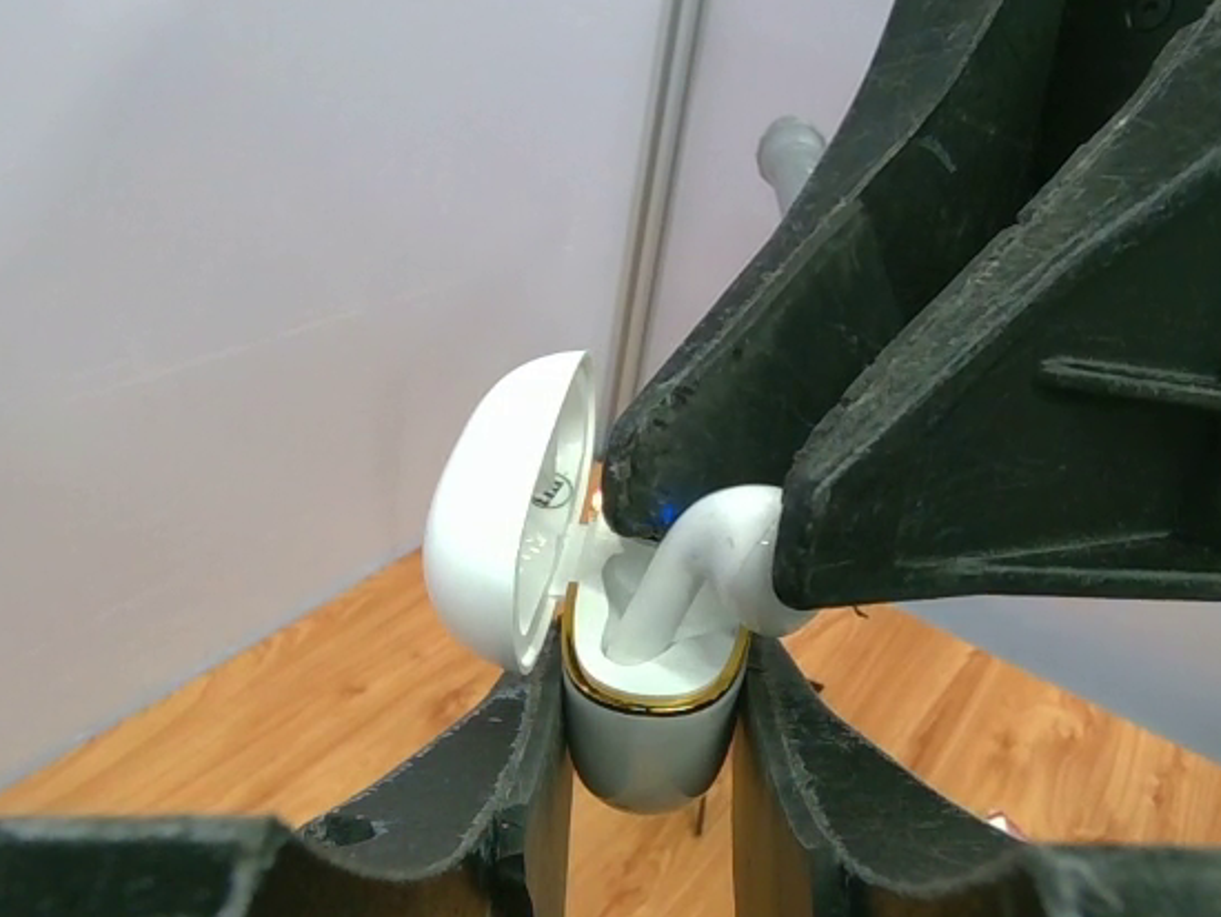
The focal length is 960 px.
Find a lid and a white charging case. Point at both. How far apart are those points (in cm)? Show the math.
Lid: pixel (516, 476), depth ~ 10.8 cm
White charging case: pixel (529, 565), depth ~ 10.9 cm
Difference in the image plane ~ 1.0 cm
Depth difference = 10.9 - 10.8 = 0.1 cm
Total distance = sqrt(difference in the image plane**2 + depth difference**2) = sqrt(1.0**2 + 0.1**2) = 1.0 cm
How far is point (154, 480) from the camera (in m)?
0.586
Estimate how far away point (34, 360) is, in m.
0.493
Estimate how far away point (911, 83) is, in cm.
12.7
